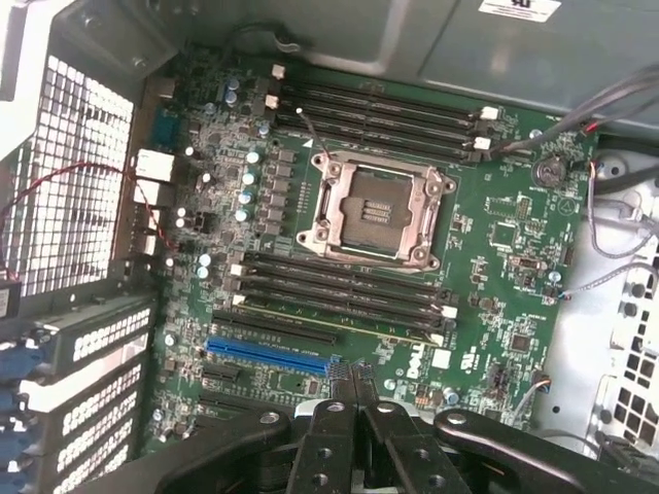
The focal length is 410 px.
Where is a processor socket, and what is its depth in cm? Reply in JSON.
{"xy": [378, 203], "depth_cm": 28.8}
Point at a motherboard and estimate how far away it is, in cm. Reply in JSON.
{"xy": [353, 223], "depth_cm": 28.9}
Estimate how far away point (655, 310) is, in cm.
28.5
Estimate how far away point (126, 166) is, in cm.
25.7
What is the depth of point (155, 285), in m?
0.30
